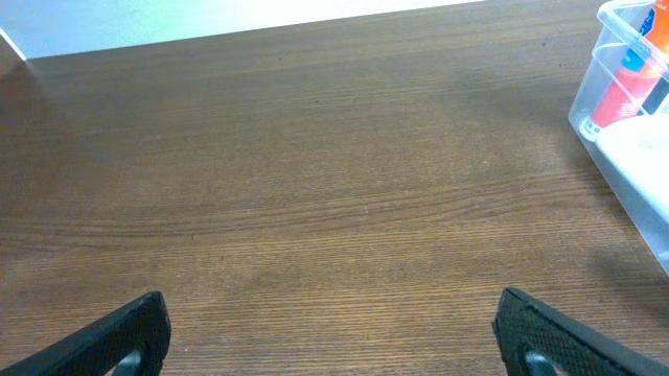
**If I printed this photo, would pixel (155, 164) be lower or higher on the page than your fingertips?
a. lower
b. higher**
b

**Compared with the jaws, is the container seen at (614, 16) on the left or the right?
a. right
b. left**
a

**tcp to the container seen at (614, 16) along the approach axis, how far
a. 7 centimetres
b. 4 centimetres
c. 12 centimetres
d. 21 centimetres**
d

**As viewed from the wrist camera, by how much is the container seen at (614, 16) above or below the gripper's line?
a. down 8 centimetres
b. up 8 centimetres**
b

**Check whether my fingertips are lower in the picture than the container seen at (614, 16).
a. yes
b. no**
a

